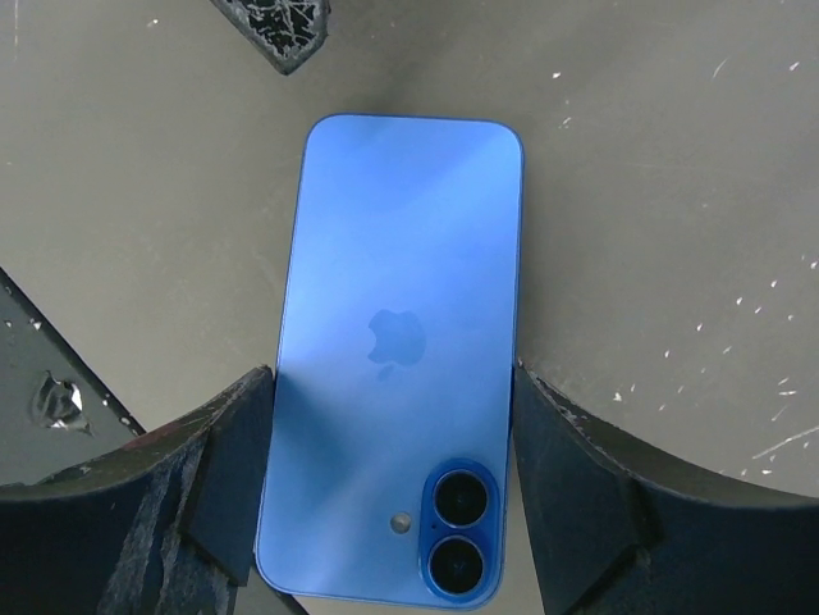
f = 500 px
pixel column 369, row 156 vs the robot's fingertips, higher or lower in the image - higher
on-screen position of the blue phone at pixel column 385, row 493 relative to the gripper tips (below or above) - below
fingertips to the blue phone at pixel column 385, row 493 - 32 mm
